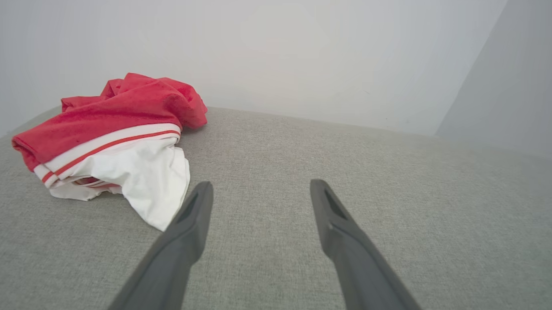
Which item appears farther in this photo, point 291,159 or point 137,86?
point 291,159

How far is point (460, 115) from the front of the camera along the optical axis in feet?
2.415

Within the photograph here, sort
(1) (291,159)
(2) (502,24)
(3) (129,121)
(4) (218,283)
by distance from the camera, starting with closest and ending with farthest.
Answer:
(4) (218,283) → (3) (129,121) → (1) (291,159) → (2) (502,24)

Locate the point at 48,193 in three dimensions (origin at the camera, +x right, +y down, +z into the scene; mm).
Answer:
(-230, 39, 229)

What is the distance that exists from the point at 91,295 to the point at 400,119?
78.4cm

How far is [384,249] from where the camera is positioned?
0.757ft

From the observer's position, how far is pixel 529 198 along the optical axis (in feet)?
1.121

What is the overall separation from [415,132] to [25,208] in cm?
86.7

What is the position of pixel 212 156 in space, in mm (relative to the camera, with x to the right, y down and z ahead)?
(-81, 3, 311)

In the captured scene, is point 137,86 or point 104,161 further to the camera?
point 137,86

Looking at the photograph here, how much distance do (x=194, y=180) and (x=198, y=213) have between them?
0.646ft

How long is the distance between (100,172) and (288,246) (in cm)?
17.3

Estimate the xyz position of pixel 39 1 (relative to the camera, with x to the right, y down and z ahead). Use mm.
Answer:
(-550, -359, 526)

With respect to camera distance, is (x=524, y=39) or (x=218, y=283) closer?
(x=218, y=283)

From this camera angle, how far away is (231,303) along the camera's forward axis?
17.5 cm

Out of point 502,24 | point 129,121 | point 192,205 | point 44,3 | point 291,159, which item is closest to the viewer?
point 192,205

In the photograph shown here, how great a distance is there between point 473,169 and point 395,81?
36.2 cm

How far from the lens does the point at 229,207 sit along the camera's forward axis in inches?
9.63

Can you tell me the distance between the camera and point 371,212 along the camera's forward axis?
10.52 inches

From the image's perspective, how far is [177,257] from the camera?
0.068m

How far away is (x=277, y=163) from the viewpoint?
1.035 ft

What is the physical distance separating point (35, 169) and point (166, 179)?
10.2cm

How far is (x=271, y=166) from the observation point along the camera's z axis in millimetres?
308
